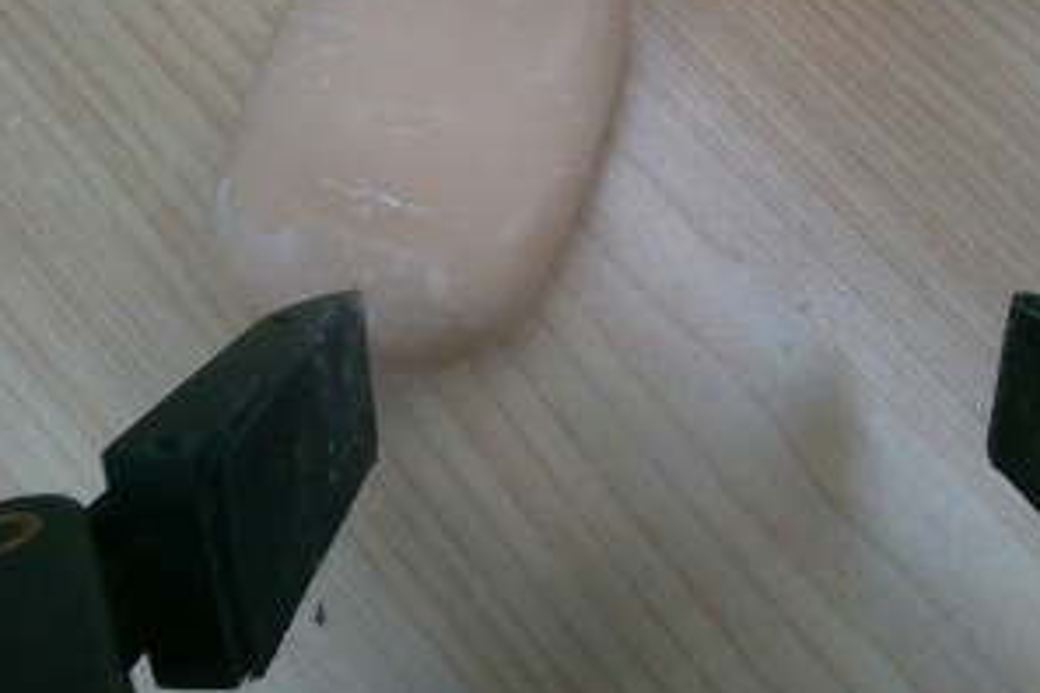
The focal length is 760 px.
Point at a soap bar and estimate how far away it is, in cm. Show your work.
Pixel: (425, 124)
Edges: (273, 36), (591, 165)
Size in pixels = √((591 − 273)² + (165 − 36)²) = 343 px
Physical size ≈ 5.7 cm
Depth = focal length × physical size / size in pixels = 760 × 5.7 / 343 = 12.6 cm
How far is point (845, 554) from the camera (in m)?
0.13
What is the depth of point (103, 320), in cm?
13.6
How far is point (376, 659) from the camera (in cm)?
12.5
